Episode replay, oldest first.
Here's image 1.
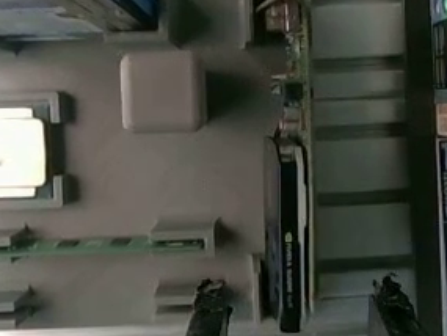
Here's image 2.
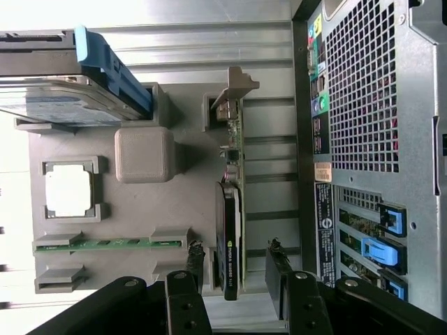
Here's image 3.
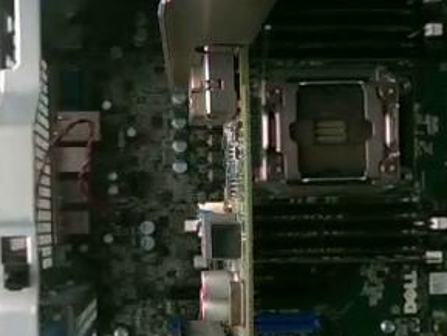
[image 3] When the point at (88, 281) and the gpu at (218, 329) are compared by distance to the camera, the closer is the gpu at (218, 329).
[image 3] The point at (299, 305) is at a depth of 37.2 centimetres.
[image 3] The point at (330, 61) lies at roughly 38.5 centimetres from the camera.
